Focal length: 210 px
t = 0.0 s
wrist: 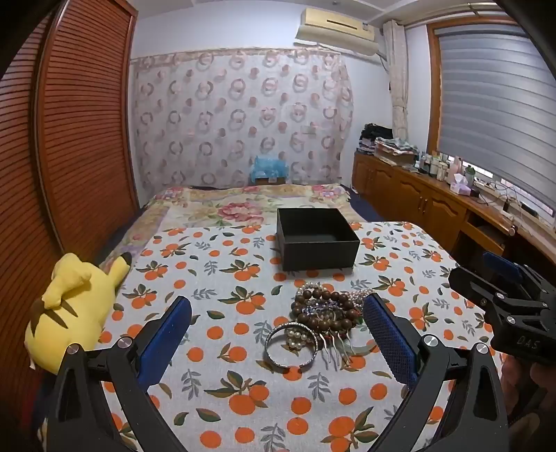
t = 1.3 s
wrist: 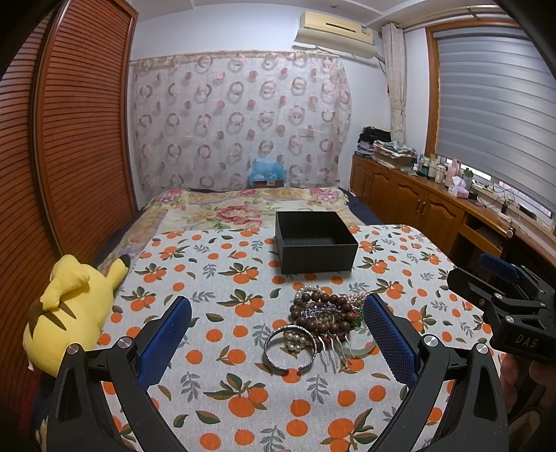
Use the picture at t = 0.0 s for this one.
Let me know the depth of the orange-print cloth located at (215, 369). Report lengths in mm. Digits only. 202
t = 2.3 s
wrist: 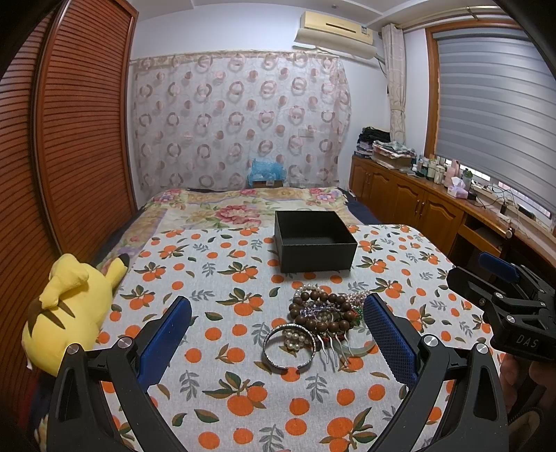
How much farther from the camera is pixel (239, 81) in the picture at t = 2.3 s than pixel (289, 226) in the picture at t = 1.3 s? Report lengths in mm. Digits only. 1236
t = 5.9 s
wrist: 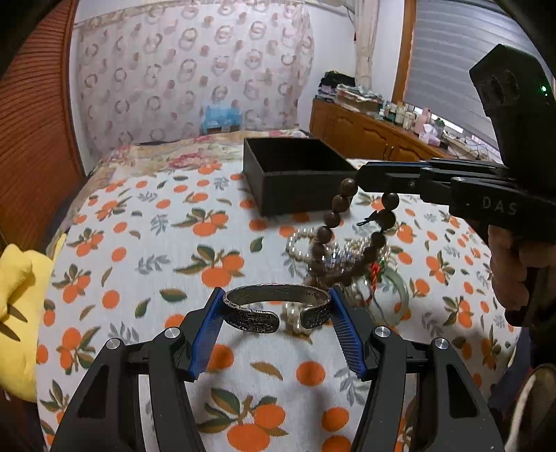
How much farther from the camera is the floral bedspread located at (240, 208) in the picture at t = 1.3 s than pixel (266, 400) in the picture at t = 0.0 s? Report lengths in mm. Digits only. 1143
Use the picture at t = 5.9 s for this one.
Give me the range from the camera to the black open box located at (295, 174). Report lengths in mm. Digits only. 223
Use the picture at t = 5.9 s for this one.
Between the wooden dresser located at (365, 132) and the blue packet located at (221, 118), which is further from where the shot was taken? blue packet
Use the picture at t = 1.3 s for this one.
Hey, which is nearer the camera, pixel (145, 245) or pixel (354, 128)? pixel (145, 245)
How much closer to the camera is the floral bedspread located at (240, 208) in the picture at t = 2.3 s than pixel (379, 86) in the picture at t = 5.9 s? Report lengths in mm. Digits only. 245
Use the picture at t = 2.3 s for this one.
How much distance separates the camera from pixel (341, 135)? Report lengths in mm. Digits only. 2093
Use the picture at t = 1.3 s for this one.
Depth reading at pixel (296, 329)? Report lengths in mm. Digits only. 244
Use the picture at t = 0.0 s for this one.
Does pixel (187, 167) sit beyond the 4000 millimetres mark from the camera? no
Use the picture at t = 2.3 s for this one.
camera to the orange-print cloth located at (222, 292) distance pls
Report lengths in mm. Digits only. 312
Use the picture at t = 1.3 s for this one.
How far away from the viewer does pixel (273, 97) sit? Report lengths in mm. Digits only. 1830
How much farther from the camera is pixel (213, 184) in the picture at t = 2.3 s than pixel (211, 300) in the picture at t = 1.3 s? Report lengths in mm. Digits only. 1854
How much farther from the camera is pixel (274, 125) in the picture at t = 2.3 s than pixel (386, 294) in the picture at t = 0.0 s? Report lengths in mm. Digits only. 1682
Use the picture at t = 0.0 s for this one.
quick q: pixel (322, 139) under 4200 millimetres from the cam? yes
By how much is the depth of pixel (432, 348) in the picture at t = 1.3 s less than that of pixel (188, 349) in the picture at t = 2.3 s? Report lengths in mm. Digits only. 165
